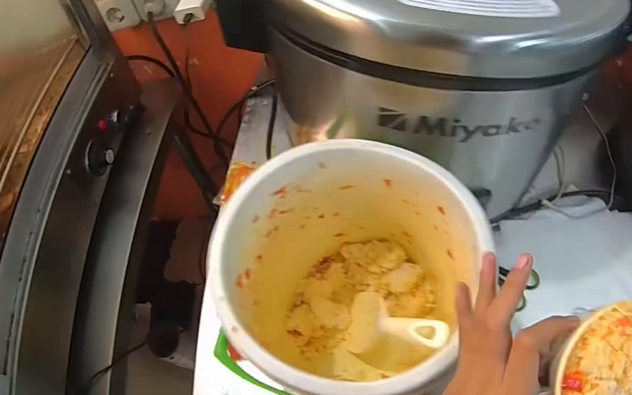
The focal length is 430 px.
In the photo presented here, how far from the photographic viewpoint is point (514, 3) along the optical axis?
27.5 cm

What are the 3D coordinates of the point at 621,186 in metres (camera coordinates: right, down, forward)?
(0.470, -0.039, 0.553)

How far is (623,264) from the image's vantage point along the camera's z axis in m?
0.50

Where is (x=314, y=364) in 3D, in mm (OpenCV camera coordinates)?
(-6, 192, 475)

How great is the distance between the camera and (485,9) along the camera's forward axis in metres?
0.27

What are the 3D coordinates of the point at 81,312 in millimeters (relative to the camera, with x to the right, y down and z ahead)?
(-362, 148, 564)

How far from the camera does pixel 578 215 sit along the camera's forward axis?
0.55 m

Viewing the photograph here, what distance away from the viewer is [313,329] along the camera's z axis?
0.48 meters

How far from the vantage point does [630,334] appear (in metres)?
0.18

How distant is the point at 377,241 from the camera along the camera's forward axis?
0.49m

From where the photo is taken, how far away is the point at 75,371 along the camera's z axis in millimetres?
517

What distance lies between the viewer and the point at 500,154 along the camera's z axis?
459 mm
